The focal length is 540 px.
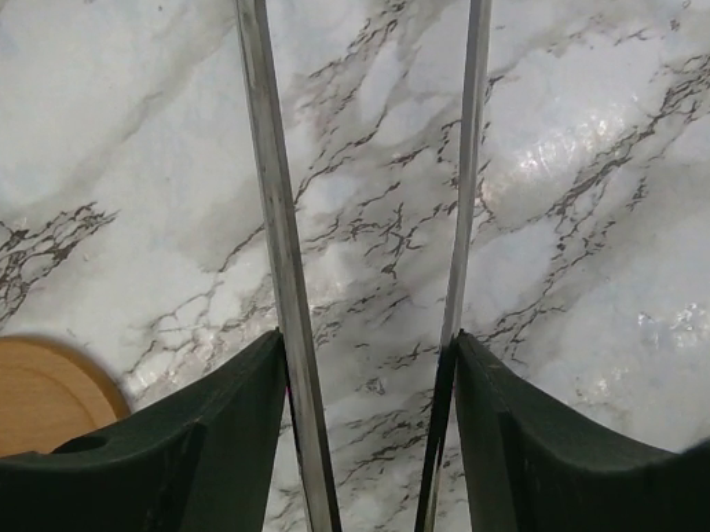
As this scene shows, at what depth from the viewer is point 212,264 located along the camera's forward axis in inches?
8.05

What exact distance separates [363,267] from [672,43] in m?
0.13

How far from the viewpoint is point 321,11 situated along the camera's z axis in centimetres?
19.8

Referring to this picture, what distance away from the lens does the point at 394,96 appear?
0.19 m

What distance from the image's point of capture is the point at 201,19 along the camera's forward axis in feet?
0.67

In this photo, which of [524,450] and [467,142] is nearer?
[524,450]

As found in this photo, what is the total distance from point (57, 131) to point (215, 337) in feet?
0.33

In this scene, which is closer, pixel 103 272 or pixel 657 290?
pixel 657 290

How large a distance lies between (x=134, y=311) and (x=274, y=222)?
64 millimetres

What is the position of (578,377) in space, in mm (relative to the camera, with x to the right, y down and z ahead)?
(80, 40, 185)

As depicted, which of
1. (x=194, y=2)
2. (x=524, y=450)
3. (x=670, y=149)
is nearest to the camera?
(x=524, y=450)

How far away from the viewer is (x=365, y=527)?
19.7cm

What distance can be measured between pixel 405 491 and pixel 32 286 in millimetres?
162

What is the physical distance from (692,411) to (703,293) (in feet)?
0.14

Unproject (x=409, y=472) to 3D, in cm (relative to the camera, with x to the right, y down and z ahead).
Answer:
(2.0, 7.6, 19.4)

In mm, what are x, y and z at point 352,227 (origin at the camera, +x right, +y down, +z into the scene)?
(0, -14, 197)

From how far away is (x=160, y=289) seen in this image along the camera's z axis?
207mm

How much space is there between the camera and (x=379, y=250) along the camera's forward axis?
0.641 ft

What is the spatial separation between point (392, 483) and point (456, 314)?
67 millimetres

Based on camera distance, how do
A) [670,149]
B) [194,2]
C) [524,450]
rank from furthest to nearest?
[194,2] → [670,149] → [524,450]

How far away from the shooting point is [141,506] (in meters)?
0.06

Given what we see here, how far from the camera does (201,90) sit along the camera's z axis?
0.671ft
